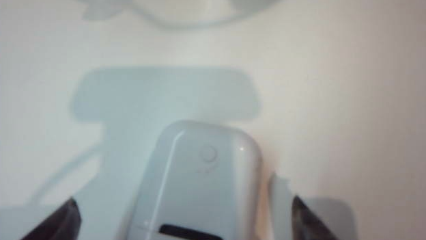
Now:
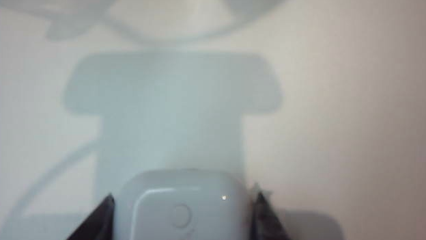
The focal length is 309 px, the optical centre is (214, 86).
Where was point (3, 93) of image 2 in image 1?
[44, 57]
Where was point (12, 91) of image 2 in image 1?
[52, 56]
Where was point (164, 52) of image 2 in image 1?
[179, 35]
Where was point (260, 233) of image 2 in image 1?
on the gripper
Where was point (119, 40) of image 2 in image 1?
[143, 23]
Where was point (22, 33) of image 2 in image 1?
[63, 11]
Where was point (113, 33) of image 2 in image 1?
[138, 17]
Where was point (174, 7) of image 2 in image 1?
[189, 0]
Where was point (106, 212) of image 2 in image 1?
on the gripper
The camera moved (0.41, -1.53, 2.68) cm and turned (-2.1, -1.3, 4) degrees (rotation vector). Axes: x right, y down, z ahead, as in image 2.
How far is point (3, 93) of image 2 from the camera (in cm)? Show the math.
Match in image 1: (44, 57)
Lens distortion: small
With the camera's turn undone = (44, 57) rotated by (2.1, 1.3, -4) degrees = (50, 58)
Disparity in x = 50 - 3 = 47 px
Pixels from centre = 50 - 214 = -164 px
Depth = (focal length * move right - pixels from centre * move ahead) / disparity = (309 * 0.41 - (-164) * 2.68) / 47 = (126.69 - (-439.52)) / 47 = 566.21 / 47 = 12.0 cm
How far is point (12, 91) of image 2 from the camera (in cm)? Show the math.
Match in image 1: (52, 56)
Lens distortion: small
With the camera's turn undone = (52, 56) rotated by (2.1, 1.3, -4) degrees = (58, 56)
Disparity in x = 58 - 12 = 46 px
Pixels from centre = 58 - 214 = -156 px
Depth = (focal length * move right - pixels from centre * move ahead) / disparity = (309 * 0.41 - (-156) * 2.68) / 46 = (126.69 - (-418.08)) / 46 = 544.77 / 46 = 11.8 cm
